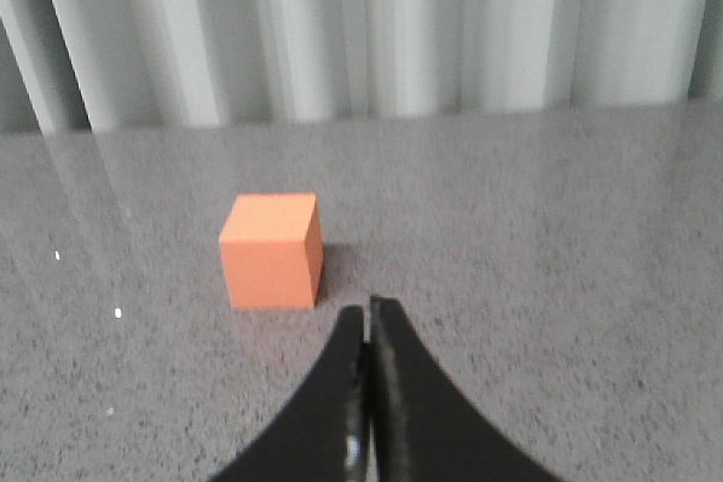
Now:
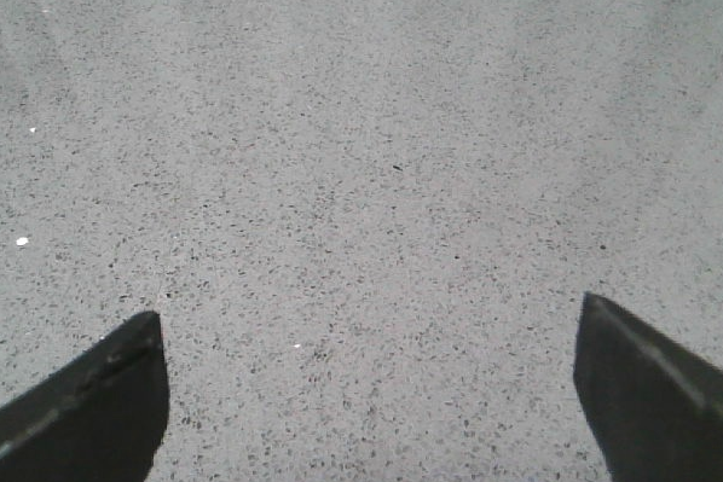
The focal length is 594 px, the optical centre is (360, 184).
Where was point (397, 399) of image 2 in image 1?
out of view
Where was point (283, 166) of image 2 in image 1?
hidden
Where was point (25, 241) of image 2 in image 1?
[112, 411]
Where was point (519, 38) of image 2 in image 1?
[538, 199]
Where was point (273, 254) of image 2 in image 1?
hidden
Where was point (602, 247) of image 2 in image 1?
[640, 383]
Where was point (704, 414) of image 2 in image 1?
on the gripper
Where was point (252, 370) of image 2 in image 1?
out of view
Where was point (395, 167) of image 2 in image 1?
[436, 320]
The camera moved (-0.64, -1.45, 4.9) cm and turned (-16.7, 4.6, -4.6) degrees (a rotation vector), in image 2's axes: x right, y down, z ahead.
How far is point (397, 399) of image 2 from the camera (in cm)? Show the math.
In image 1: out of view, so can't triangulate
Depth by eye: about 26.6 cm
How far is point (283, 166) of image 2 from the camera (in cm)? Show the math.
In image 1: hidden, so can't triangulate
Depth by eye: about 36.5 cm
